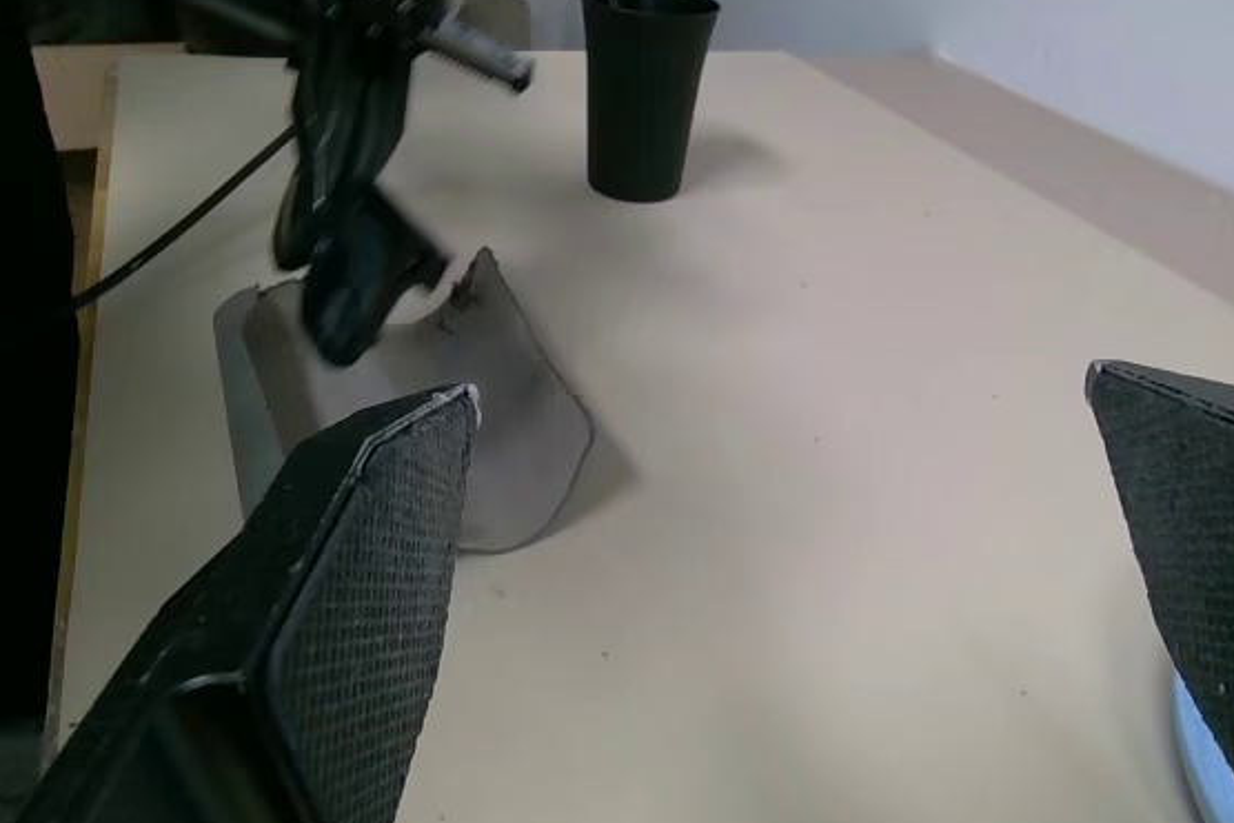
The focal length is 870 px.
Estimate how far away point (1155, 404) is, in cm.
8.7
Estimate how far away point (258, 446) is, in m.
0.324
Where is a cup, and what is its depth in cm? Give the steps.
Location: (646, 114)
Endpoints: (589, 93), (695, 93)
Apparent size = 695 - 589 = 106 px
True size ~ 6.4 cm
Distance = focal length * true size / apparent size = 870 * 6.4 / 106 = 52.5 cm
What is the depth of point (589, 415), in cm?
36.6
